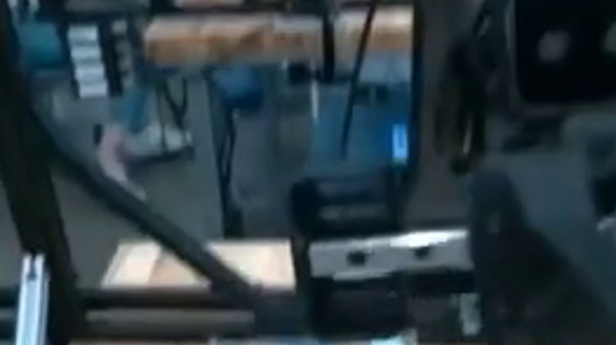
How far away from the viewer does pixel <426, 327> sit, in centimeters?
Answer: Approximately 74.7 centimeters.
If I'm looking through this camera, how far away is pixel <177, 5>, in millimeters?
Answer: Roughly 1824 millimeters.
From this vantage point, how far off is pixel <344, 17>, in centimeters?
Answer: 167.8 centimeters.
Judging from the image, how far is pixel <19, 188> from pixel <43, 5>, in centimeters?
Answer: Around 124.6 centimeters, point to point.
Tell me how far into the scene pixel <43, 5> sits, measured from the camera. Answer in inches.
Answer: Approximately 70.8 inches.
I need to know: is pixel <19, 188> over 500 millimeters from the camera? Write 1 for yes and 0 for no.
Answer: 1
